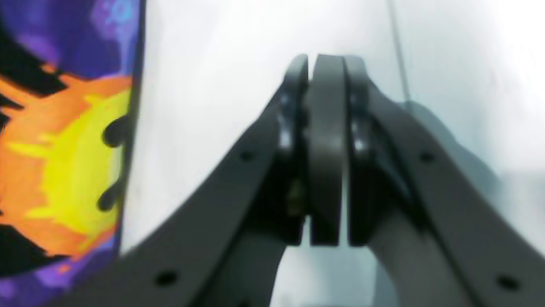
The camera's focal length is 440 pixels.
I want to know how far the spot at (71, 150) is from the camera. I need it in m. Use a full sentence. -> Seen from the camera, the spot at (71, 150) lies at a depth of 0.235 meters.
So how much further back is the spot at (201, 8) than the spot at (413, 209), then? I need it in m. Use a full sentence. -> How much farther the spot at (201, 8) is than the spot at (413, 209) from the camera: 0.118 meters.
closest to cam between the spot at (336, 187) and the spot at (466, 3)? Use a full sentence. -> Of the spot at (466, 3) and the spot at (336, 187), the one nearer the lens is the spot at (336, 187).
Which has the larger depth value, the spot at (426, 90) or the spot at (22, 149)? Use a full sentence. -> Given the spot at (426, 90) and the spot at (22, 149), the farther one from the lens is the spot at (22, 149).
Tell me the distance between the spot at (201, 8) and the spot at (71, 150). I need it in m. Use a full sentence. -> The segment joining the spot at (201, 8) and the spot at (71, 150) has a length of 0.102 meters.
